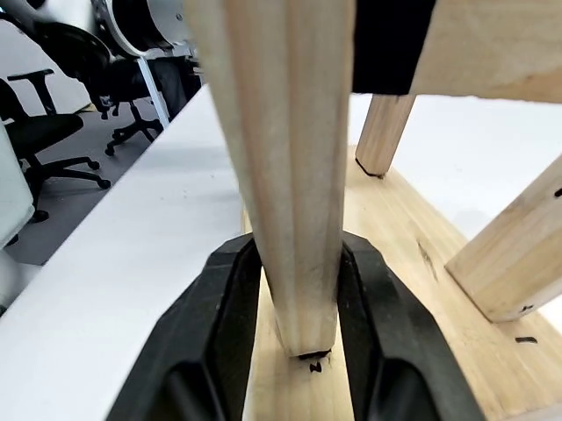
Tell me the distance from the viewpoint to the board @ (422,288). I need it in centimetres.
15.6 cm.

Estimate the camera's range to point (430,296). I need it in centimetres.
15.2 cm.

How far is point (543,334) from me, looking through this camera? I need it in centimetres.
13.3 cm.

